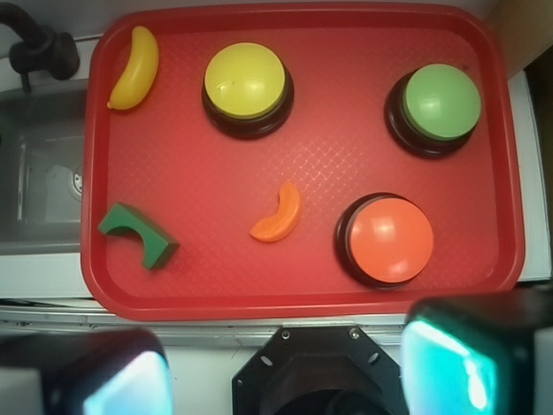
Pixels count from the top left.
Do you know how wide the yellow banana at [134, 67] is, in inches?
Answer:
1.1 inches or so.
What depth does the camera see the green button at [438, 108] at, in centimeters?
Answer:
Maybe 27.4 centimeters.
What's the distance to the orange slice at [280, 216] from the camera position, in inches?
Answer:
Roughly 11.1 inches from the viewpoint.
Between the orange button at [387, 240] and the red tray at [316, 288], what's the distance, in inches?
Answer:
roughly 3.1 inches
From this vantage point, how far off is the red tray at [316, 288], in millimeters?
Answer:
Its depth is about 291 millimeters.
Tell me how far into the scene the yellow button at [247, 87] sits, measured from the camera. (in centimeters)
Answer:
26.7 centimeters.
